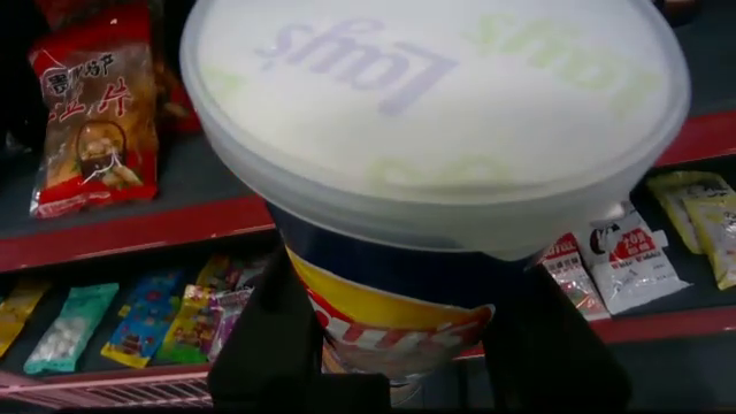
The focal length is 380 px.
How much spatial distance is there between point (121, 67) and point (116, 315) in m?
0.611

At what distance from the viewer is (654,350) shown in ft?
3.034

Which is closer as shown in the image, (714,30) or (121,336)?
(714,30)

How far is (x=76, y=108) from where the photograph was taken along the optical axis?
18.51 inches

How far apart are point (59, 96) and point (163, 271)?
51.0cm

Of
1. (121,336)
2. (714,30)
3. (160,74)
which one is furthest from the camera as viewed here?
(121,336)

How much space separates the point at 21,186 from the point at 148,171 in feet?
0.892

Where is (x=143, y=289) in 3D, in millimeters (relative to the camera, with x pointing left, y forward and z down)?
(518, 871, 172)

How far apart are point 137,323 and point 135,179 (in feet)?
1.705

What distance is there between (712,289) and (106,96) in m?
0.950

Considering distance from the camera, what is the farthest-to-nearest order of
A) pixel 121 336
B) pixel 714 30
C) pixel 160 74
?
pixel 121 336
pixel 160 74
pixel 714 30

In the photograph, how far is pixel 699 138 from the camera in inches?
12.51

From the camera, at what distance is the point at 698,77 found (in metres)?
0.345

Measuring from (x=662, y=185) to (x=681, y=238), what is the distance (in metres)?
0.128

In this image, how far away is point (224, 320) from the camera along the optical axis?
0.739 meters

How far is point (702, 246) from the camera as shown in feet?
2.154

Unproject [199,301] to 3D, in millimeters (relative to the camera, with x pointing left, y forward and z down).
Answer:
(358, 807, 187)

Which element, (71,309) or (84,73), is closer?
(84,73)

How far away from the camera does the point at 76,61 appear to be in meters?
0.486

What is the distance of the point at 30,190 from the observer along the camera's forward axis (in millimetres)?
540

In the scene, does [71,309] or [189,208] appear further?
[71,309]

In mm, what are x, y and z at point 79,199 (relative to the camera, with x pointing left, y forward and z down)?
(348, 454, -20)

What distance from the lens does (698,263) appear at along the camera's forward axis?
2.120ft
